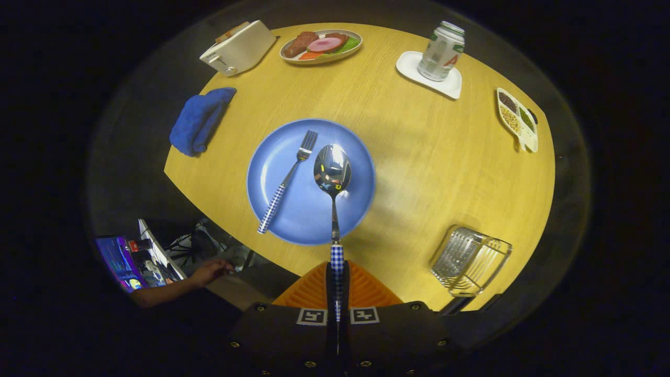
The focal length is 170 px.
Depth order question: does the blue plate at (272, 162) come after the spot at pixel (289, 308) going away from the camera?
yes
Depth estimate for the spoon at (333, 183), please. I need it in centimetres.
18.8 cm
What's the distance from my viewpoint to the fork at (275, 202)? I need it in centimetres.
24.5 cm
Work out how far the round yellowish wooden table at (419, 157) is from the camera's viewpoint. I need it in centimetres.
24.6 cm
Please compute the straight-line distance between the spoon at (333, 183) and the fork at (275, 202). I need it in centimetres.
10.9 cm
